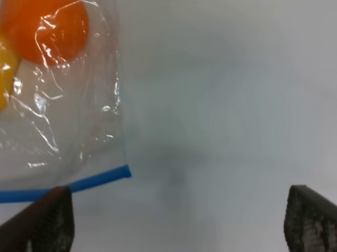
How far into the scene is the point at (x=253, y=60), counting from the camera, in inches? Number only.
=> 11.2
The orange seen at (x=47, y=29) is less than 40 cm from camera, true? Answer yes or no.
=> yes
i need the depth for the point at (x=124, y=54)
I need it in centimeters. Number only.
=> 30.7
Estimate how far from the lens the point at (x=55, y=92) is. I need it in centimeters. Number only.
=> 30.8
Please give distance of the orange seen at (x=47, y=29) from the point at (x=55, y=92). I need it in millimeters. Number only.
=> 58
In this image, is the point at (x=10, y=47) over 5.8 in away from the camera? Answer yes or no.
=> yes
